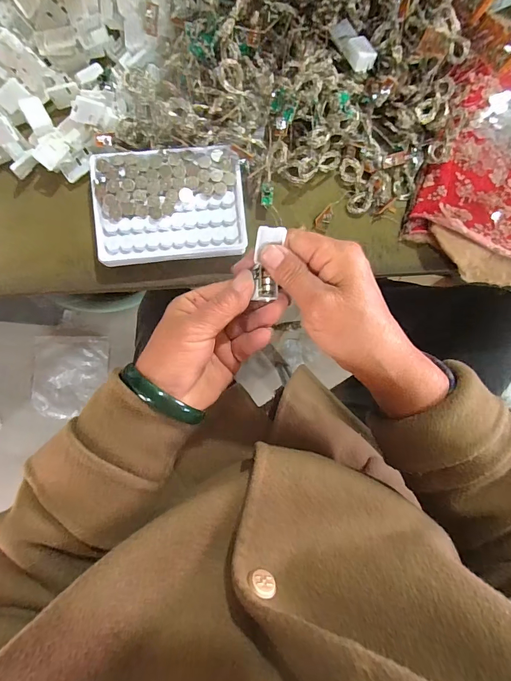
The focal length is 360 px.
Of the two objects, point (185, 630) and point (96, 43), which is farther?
point (96, 43)

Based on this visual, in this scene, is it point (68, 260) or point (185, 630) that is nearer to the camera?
point (185, 630)

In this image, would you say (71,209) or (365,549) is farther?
(71,209)

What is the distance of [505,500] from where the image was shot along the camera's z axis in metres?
0.244

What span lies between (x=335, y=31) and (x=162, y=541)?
0.419 metres

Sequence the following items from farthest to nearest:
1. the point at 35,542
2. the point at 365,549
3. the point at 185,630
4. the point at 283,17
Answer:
the point at 283,17 → the point at 35,542 → the point at 365,549 → the point at 185,630

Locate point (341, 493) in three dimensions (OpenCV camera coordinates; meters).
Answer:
(0.059, 0.104, 0.243)

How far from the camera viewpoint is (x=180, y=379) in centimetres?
24.7

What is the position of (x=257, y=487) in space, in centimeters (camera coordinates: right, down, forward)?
(0.1, 9.5, 22.9)

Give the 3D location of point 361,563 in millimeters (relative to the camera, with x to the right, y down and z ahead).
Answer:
(58, 122, 194)

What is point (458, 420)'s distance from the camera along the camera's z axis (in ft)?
0.760

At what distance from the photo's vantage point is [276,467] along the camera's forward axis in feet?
0.793

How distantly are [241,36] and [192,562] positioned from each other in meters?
0.398

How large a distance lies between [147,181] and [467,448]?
32.1 centimetres

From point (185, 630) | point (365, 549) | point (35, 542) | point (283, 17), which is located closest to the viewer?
point (185, 630)

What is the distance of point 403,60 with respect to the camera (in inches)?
12.15

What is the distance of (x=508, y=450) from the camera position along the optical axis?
0.239 meters

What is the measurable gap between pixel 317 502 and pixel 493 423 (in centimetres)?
12.8

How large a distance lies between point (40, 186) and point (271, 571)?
364mm

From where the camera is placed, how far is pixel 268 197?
0.326m

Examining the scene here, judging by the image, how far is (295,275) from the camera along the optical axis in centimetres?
24.3

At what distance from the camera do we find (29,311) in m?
0.777

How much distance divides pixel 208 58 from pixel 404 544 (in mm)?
382
